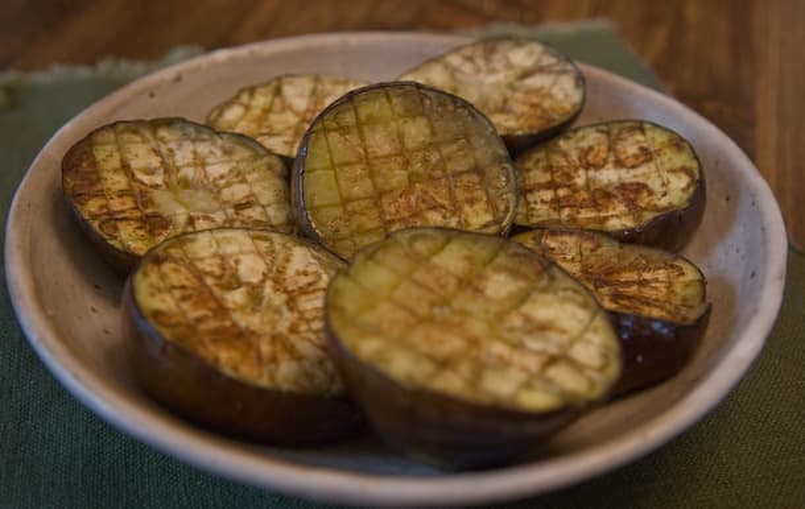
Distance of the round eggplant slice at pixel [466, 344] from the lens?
372 mm.
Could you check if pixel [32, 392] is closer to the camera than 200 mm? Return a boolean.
False
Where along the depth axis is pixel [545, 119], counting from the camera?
500 mm.
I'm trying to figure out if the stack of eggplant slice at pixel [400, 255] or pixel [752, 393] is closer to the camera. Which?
The stack of eggplant slice at pixel [400, 255].
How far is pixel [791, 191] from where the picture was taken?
574 mm.
